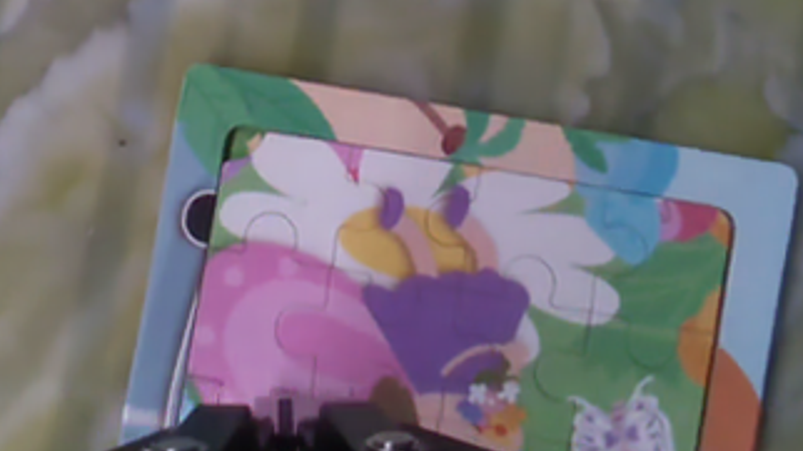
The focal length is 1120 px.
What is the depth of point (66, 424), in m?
0.27
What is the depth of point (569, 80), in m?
0.27
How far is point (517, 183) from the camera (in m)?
0.27
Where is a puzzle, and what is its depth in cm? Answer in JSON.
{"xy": [485, 300], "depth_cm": 26.5}
